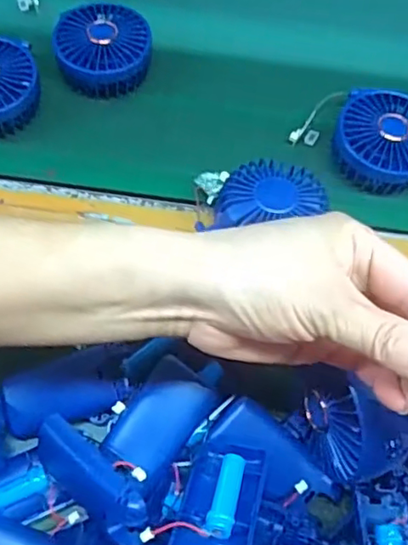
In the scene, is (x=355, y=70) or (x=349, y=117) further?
(x=355, y=70)

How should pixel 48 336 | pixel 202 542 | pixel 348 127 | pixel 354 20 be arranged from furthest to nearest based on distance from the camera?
pixel 354 20 > pixel 348 127 > pixel 202 542 > pixel 48 336

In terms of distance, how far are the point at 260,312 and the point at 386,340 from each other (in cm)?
5.2

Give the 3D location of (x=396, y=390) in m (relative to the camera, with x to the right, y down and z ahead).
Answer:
(0.086, 0.053, 0.267)

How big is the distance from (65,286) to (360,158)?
30.1 centimetres

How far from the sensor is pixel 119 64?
1.658 feet

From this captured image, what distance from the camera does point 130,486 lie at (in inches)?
12.98

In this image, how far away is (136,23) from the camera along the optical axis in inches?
19.97

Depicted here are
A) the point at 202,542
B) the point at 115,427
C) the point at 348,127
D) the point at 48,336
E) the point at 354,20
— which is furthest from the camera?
the point at 354,20

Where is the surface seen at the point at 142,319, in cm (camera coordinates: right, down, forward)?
(-2.8, 2.1, 26.4)

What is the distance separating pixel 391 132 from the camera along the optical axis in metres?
0.487

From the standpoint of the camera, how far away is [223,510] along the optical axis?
0.336 metres

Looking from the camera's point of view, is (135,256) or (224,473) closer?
(135,256)

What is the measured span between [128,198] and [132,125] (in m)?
0.375

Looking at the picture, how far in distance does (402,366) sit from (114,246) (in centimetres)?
13.0

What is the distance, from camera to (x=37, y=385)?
0.400 m

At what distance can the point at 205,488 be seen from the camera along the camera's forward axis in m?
0.354

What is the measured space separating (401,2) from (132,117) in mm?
371

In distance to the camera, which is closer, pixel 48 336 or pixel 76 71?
pixel 48 336

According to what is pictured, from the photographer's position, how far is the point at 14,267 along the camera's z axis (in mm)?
262

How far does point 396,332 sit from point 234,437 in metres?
0.167

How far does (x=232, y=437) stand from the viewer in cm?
37.6

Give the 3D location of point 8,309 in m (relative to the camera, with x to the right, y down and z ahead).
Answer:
(-0.091, 0.017, 0.268)
